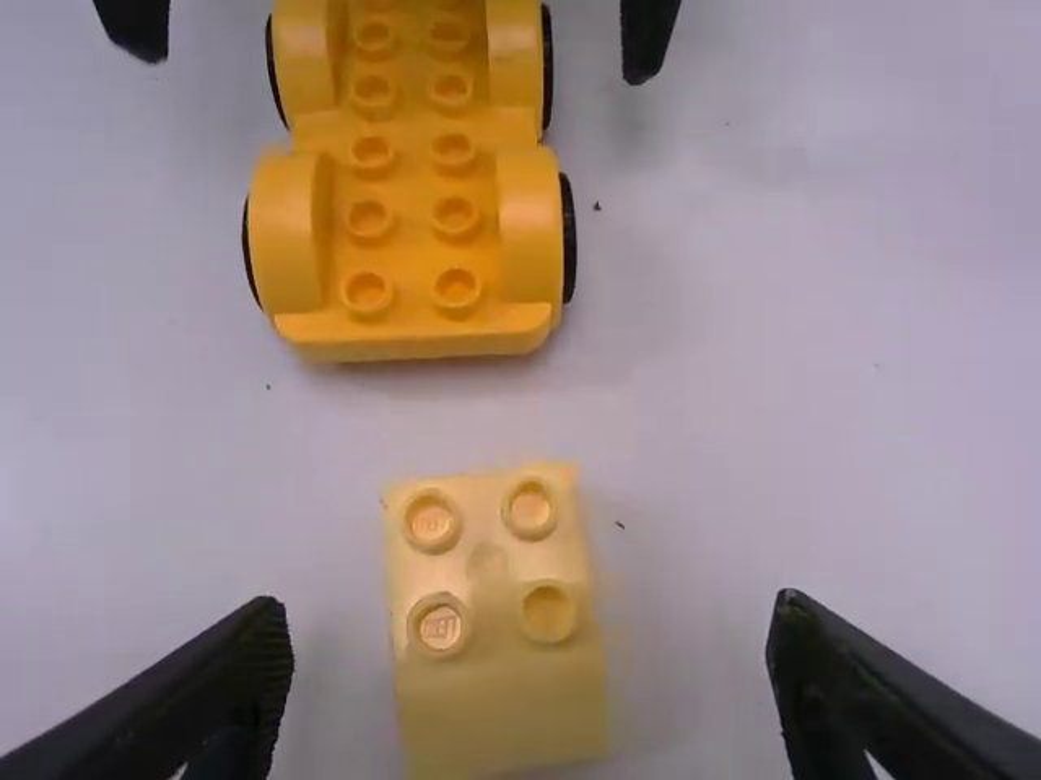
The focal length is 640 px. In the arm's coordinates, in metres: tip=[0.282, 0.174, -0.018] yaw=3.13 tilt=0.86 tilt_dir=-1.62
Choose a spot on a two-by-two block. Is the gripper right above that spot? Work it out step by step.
Two-by-two block: at (496, 624)
Where the gripper would land: (526, 632)
Error right in the image ≈ -0.004 m
Error up in the image ≈ 0.001 m
Image right, in the arm's axes = (cos(yaw), sin(yaw)) = (cos(3.13), sin(3.13)) = (-1.000, 0.012)
Image up, in the arm's axes = (-sin(yaw), cos(yaw)) = (-0.012, -1.000)
Move = error right × image right + error up × image up = -0.004 × (-1.000, 0.012) + 0.001 × (-0.012, -1.000) = (0.004, -0.001) m
Target = tip + move = (0.282, 0.174) + (0.004, -0.001) = (0.286, 0.173) m
Distance to move = √(0.004² + (-0.001)²) = 0.004 m
Lined up (within 0.02 m)? 0.004 < 0.02, so yes
